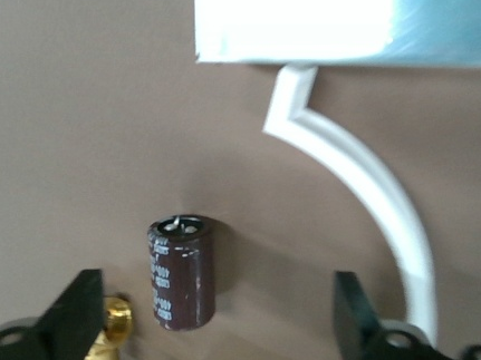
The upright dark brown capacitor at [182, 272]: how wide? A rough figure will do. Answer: 3 centimetres
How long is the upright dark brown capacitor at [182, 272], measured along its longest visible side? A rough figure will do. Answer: 5 centimetres
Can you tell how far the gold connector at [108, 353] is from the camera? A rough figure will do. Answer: 23 centimetres
